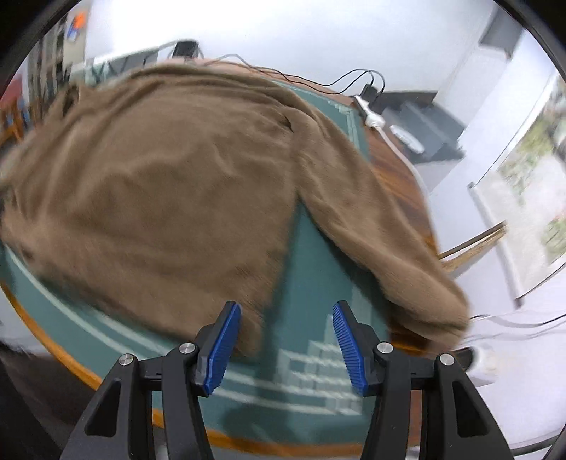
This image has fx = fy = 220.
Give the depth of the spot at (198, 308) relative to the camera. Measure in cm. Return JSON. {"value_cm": 14.1}
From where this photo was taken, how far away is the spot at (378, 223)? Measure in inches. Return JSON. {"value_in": 9.8}
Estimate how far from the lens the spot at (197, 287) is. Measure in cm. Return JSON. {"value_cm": 14.9}
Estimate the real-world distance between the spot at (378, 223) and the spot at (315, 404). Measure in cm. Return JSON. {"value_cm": 20.7}
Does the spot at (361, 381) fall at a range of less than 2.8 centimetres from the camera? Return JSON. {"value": false}
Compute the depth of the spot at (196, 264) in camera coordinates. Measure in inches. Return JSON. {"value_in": 6.2}
